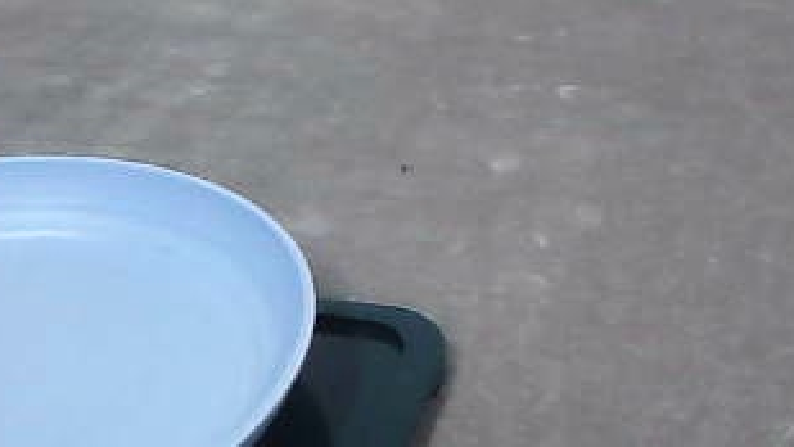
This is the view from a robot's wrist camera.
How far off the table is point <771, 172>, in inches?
0.0
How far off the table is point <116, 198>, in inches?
1.1
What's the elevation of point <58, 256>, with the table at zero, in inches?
0.7
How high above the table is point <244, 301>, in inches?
0.8
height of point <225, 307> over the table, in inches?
0.7
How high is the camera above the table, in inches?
8.4
